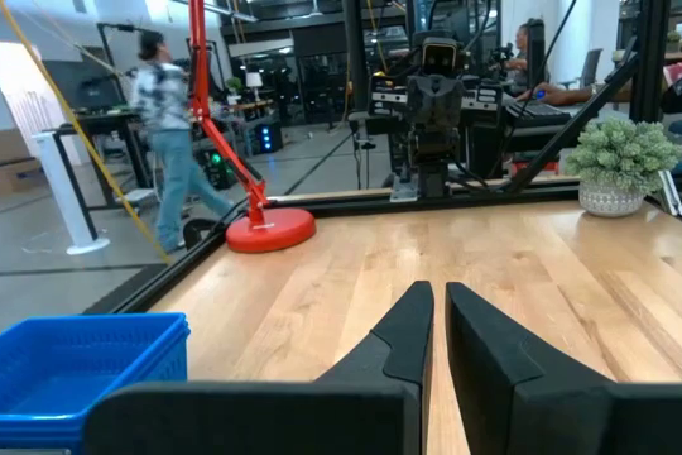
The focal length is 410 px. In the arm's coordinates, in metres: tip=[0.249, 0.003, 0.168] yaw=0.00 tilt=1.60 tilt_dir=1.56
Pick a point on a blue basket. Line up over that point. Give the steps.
Blue basket: at (65, 359)
Spot straight below the gripper: below the picture
Gap right in the picture ≈ -0.314 m
Gap up in the picture ≈ 0.200 m
Picture right, in the arm's axes = (cos(yaw), sin(yaw)) = (cos(0.00), sin(0.00)) = (1.000, 0.000)
Picture up, in the arm's axes = (-sin(yaw), cos(yaw)) = (0.000, 1.000)
Move = gap right · picture right + gap up · picture up = -0.314 · (1.000, 0.000) + 0.200 · (0.000, 1.000) = (-0.314, 0.200) m
Goal = tip + move = (0.249, 0.003) + (-0.314, 0.200) = (-0.065, 0.203) m
Distance to move = √((-0.314)² + 0.200²) = 0.372 m
Lined up before moving (within 0.02 m)? 0.372 ≥ 0.02, so no
